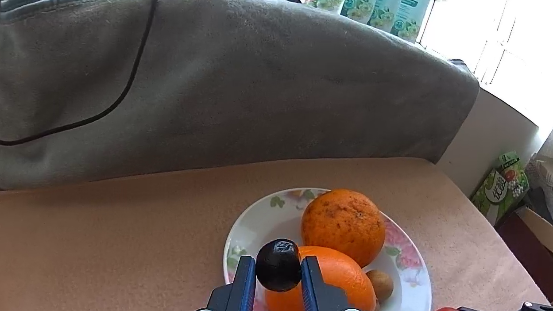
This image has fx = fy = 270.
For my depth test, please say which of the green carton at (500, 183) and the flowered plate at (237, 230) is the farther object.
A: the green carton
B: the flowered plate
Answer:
A
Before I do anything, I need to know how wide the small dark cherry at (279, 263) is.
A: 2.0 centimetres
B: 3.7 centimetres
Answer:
A
